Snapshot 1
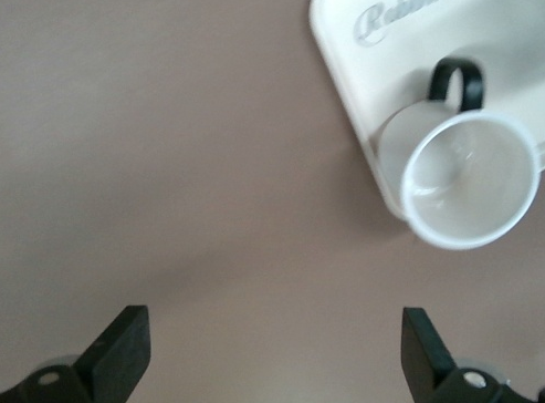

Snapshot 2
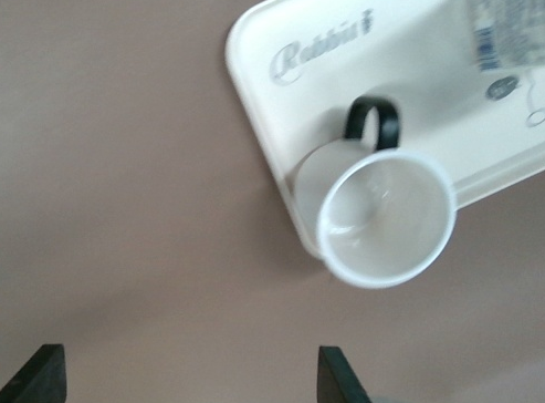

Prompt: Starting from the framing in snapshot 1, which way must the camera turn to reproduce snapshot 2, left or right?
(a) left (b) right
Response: b

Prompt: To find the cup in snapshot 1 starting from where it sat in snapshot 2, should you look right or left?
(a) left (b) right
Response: b

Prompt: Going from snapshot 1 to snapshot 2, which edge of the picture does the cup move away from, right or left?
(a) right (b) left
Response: a

